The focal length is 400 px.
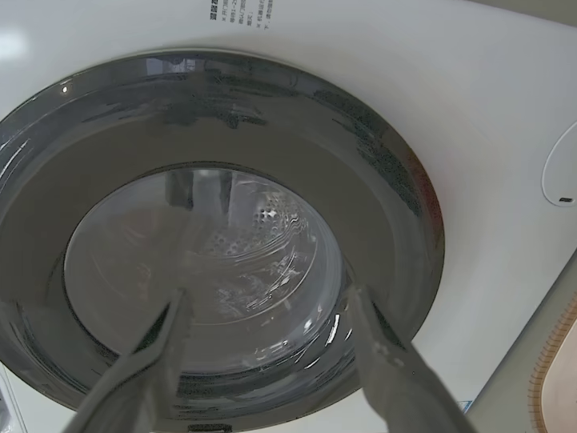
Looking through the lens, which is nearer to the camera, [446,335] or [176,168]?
[176,168]

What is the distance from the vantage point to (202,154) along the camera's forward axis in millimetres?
332

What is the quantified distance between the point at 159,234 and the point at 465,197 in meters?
0.318

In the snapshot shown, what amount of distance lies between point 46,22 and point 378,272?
1.181 feet

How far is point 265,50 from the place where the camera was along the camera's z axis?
32.2cm

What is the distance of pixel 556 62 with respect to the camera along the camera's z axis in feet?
1.196

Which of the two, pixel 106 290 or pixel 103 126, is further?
pixel 106 290

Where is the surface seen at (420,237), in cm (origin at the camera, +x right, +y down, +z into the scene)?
(13.1, 2.1, 39.6)

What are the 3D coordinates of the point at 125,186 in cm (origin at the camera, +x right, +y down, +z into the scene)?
(-14.4, -2.7, 34.1)

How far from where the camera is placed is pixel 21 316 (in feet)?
1.209

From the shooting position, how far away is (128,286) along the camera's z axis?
43.2 centimetres

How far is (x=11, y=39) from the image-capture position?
29.0cm

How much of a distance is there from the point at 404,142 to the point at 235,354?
33.6 centimetres

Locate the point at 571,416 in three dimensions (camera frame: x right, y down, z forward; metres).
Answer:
(0.278, 0.195, 0.368)

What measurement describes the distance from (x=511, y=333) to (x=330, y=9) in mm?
469

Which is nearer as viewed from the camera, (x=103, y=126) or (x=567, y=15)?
(x=103, y=126)

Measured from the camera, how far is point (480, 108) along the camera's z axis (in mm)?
372

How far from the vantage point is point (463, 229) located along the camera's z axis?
436 mm

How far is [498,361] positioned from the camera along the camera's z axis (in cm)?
54.9

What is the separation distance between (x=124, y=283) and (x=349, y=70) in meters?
0.318

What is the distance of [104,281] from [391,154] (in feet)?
1.052
